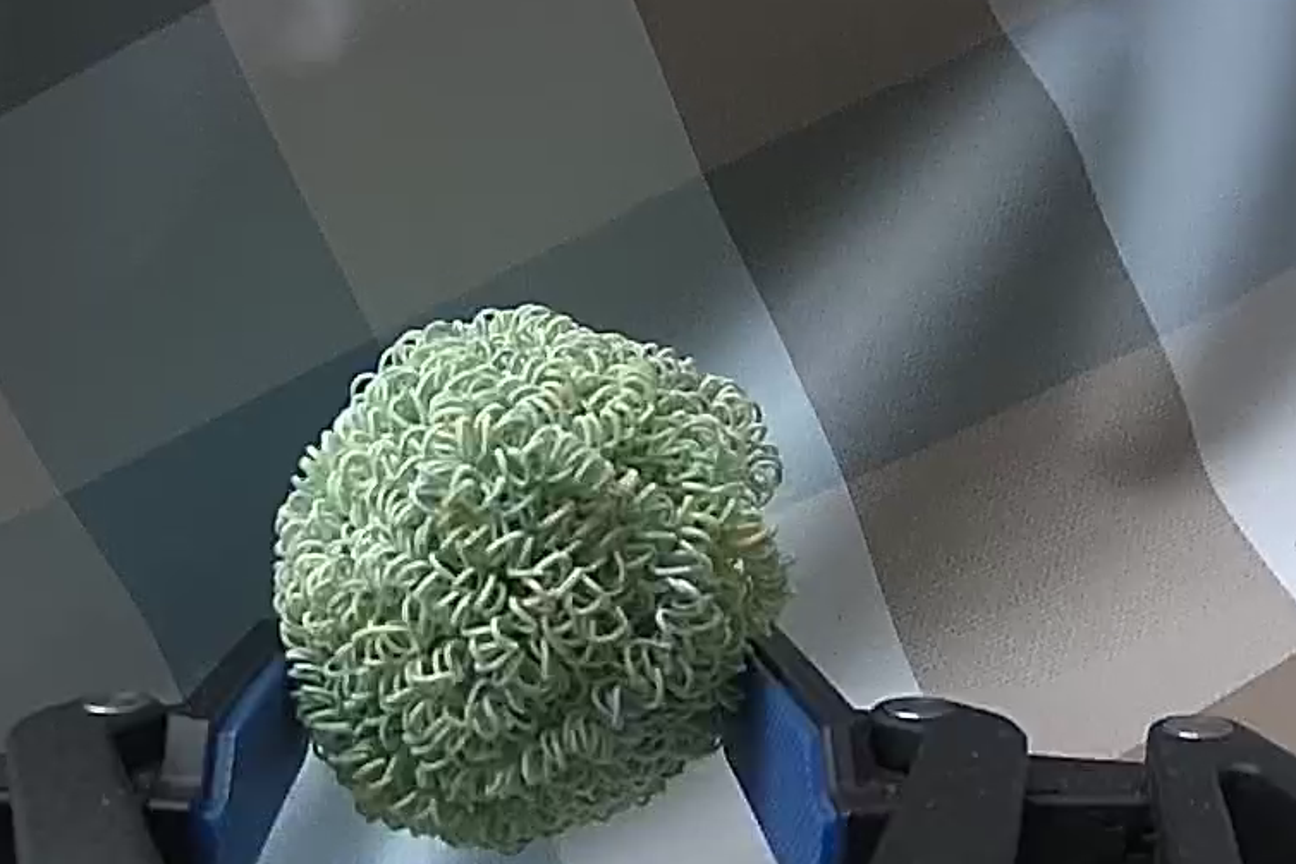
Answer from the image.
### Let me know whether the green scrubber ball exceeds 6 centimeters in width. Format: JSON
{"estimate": false}

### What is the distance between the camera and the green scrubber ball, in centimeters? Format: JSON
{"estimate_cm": 11.5}

